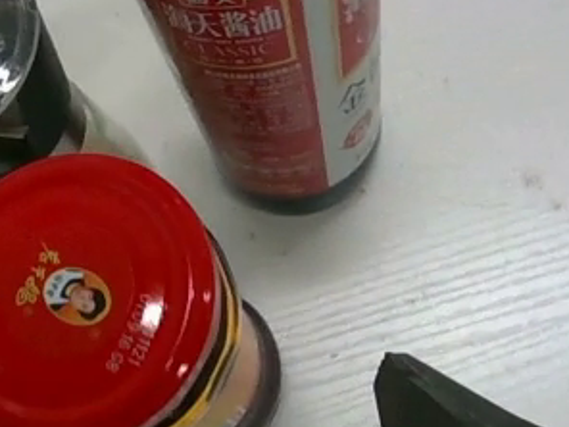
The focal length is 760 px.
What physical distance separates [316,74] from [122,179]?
6.4 cm

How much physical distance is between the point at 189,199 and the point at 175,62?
10.9 centimetres

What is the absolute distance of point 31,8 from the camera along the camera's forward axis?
18.6cm

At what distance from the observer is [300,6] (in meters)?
0.172

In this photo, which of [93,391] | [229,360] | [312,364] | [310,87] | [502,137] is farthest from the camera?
[502,137]

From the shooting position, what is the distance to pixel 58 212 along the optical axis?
15.9 centimetres

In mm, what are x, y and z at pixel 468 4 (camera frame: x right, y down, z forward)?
(72, -83, 321)

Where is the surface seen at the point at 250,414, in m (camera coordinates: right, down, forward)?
(-0.011, 0.064, 0.237)

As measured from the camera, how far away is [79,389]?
14.6cm

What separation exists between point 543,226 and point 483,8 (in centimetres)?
9.3

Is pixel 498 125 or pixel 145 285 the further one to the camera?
pixel 498 125

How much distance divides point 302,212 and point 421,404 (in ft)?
0.561

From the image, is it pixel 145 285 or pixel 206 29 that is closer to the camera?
pixel 145 285

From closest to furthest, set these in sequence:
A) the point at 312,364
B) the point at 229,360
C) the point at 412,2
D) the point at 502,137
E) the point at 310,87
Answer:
the point at 229,360
the point at 310,87
the point at 312,364
the point at 502,137
the point at 412,2

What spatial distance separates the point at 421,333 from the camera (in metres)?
0.277

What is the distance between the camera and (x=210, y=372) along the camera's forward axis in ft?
0.532

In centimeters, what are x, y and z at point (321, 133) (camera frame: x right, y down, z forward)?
(1.0, -2.3, 23.2)

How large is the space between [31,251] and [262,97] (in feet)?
0.256

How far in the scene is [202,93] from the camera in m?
0.210

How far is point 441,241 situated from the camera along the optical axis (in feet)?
0.946

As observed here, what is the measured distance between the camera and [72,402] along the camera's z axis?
14.5 cm

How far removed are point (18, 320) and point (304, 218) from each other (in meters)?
0.159
